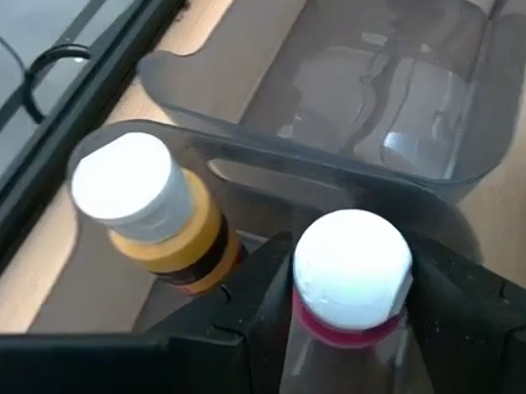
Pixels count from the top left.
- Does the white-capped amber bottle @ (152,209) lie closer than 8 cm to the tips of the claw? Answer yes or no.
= Yes
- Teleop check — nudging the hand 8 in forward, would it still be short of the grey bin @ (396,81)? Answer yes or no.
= No
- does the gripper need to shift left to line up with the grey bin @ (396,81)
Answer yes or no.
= No
